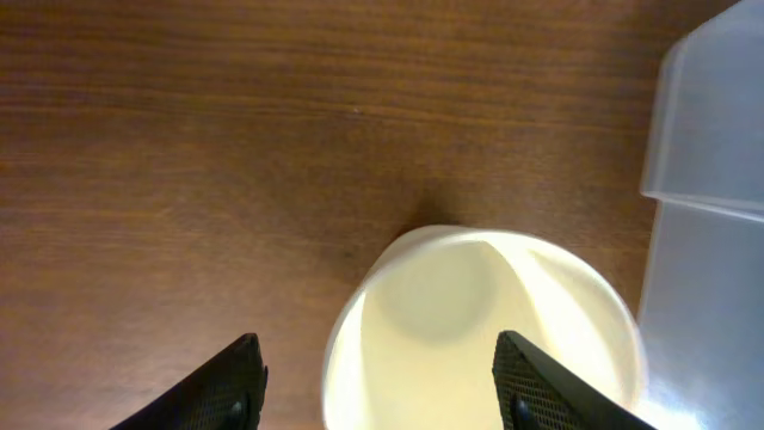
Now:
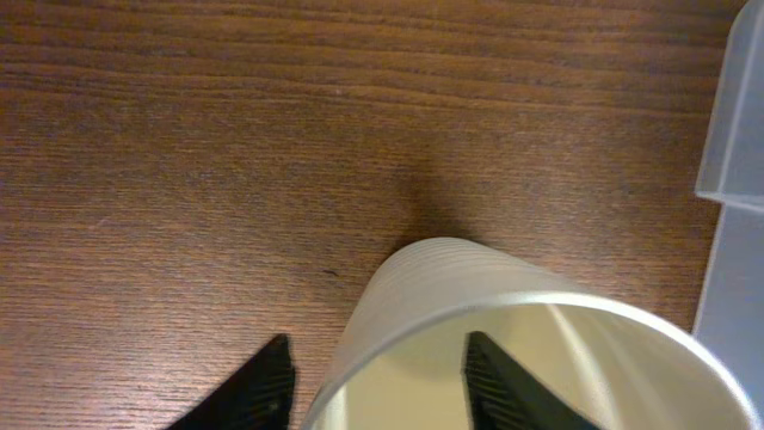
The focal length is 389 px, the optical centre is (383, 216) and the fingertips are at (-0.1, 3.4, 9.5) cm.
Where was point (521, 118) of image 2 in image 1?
[499, 133]
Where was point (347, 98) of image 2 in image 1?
[363, 115]
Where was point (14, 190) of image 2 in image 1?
[98, 186]
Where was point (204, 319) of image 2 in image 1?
[243, 293]
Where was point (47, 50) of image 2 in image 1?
[132, 78]
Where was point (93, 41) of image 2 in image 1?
[167, 70]
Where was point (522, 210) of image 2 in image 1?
[502, 206]
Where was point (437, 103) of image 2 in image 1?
[433, 120]
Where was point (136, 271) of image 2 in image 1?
[189, 252]
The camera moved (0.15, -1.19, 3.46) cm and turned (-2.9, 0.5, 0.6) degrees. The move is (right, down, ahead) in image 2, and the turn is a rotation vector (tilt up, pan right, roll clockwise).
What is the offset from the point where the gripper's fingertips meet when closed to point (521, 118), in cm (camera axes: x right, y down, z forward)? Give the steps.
In image 1: (499, 133)
Lens distortion: small
With the camera's turn undone = (499, 133) rotated by (2.9, -0.5, -0.6) degrees = (496, 111)
Disparity in x = 496 − 521 = -25 px
Pixels from centre = 496 − 383 = 113 px
Depth = (focal length × move right − pixels from centre × move ahead) ÷ disparity = (389 × 0.15 − 113 × 3.46) ÷ (-25) = (58.35 − 390.98) ÷ (-25) = -332.63 ÷ (-25) = 13.3 cm
Right of the camera = (x − centre x) × depth ÷ focal length = (521 − 383) × 13.3 ÷ 389 = 4.7 cm
Down from the camera = (y − centre y) × depth ÷ focal length = (118 − 216) × 13.3 ÷ 389 = -3.4 cm
Offset = (right, down, depth) − fingertips = (4.7, -3.4, 13.3) − (-0.1, 3.4, 9.5) = (4.8, -6.8, 3.8) cm
Between the fingers? no
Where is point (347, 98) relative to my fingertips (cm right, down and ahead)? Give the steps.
In image 1: (363, 115)
Lens distortion: small
With the camera's turn undone = (363, 115) rotated by (2.9, -0.5, -0.6) degrees = (358, 94)
Disparity in x = 358 − 347 = 11 px
Pixels from centre = 358 − 383 = -25 px
Depth = (focal length × move right − pixels from centre × move ahead) ÷ disparity = (389 × 0.15 − (-25) × 3.46) ÷ 11 = (58.35 − (-86.5)) ÷ 11 = 144.85 ÷ 11 = 13.2 cm
Right of the camera = (x − centre x) × depth ÷ focal length = (347 − 383) × 13.2 ÷ 389 = -1.2 cm
Down from the camera = (y − centre y) × depth ÷ focal length = (98 − 216) × 13.2 ÷ 389 = -4.0 cm
Offset = (right, down, depth) − fingertips = (-1.2, -4.0, 13.2) − (-0.1, 3.4, 9.5) = (-1.1, -7.4, 3.7) cm
Between the fingers? no
